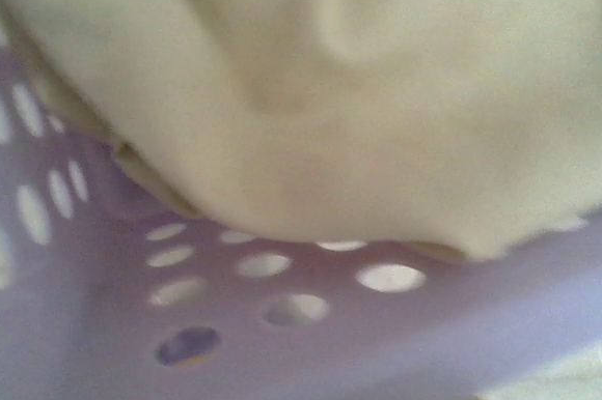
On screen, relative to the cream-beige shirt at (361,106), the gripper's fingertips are lower.
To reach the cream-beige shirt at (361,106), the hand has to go right.
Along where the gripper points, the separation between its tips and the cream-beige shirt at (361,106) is 4 centimeters.
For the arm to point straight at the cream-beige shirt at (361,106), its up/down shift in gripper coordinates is 5 centimeters up.
